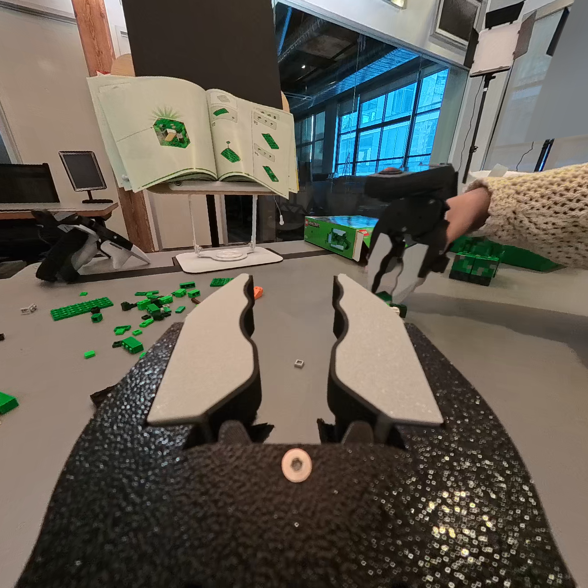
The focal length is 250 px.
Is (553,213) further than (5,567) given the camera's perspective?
Yes

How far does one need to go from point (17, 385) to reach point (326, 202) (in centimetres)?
471.5

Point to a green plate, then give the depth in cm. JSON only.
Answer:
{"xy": [81, 308], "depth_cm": 33.8}

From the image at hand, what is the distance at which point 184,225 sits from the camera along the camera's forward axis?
3.637 m

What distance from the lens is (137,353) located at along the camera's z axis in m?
0.258

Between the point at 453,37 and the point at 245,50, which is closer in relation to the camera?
the point at 245,50

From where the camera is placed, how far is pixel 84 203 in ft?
6.018

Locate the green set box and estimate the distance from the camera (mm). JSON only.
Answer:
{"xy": [334, 235], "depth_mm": 654}

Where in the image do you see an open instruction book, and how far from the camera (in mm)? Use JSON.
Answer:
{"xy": [197, 133], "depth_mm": 452}

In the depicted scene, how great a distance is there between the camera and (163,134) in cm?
42.8

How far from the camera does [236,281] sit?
11.8 cm

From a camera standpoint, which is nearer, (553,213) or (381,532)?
(381,532)

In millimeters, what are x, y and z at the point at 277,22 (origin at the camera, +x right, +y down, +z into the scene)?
(-204, -3260, 2959)

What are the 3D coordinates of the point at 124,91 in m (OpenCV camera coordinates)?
(-0.288, -0.344, 0.420)

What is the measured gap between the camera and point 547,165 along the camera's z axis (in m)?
3.086

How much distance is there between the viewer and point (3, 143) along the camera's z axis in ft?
8.503

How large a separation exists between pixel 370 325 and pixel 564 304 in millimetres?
508

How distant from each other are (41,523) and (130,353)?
14.5cm

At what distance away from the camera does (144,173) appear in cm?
42.7

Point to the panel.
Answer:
(385,297)

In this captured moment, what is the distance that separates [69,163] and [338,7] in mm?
2869
